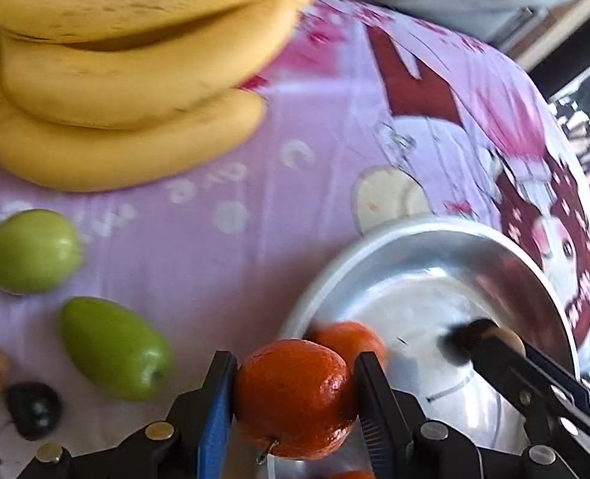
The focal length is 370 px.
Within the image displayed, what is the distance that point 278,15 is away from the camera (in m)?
0.172

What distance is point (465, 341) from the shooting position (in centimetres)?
20.2

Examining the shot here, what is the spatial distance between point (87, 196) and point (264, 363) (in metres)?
0.136

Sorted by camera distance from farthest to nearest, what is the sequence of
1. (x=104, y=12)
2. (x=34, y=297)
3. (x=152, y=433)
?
(x=34, y=297) → (x=104, y=12) → (x=152, y=433)

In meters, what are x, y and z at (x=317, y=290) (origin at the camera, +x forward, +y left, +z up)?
(0.161, -0.010, -0.022)

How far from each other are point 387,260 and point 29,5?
0.207 m

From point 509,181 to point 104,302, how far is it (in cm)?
30.9

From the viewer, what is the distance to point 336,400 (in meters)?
0.097

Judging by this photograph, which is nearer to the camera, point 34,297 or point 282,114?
point 34,297

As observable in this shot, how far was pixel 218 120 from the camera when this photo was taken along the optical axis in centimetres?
18.8

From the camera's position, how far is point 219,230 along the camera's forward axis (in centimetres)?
18.6

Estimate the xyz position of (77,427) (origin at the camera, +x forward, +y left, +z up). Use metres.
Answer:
(0.133, 0.100, -0.084)

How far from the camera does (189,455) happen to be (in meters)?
0.068

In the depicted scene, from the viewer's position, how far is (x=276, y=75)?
0.239 m

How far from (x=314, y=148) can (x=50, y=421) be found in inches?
8.14

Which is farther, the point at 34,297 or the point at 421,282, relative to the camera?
the point at 421,282

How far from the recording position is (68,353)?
5.19 inches

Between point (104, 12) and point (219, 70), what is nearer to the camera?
point (104, 12)

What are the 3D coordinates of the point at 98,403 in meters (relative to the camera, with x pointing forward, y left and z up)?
(0.140, 0.090, -0.074)

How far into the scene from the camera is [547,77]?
2.214 feet

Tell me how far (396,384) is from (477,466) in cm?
13.7

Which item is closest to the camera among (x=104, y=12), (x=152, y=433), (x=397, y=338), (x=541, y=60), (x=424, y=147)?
(x=152, y=433)

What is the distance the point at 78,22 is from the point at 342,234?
16.9 cm
